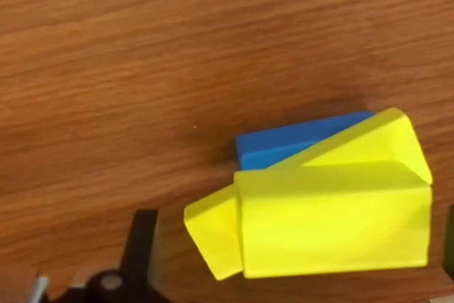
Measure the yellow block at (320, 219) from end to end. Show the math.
Real span ~ 5.9 cm
Opposite edges: (241, 225), (430, 212)
Span in the image = sqrt((430 - 241)**2 + (225 - 212)**2) = 189 px
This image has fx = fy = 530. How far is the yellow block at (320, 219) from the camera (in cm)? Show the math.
Depth = focal length * real span / span in the image = 530 * 5.9 / 189 = 16.5 cm
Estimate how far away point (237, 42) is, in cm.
22.1
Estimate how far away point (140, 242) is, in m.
0.132
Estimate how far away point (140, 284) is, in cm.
11.4
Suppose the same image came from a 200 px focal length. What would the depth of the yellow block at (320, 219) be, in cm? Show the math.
Depth = focal length * real span / span in the image = 200 * 5.9 / 189 = 6.2 cm
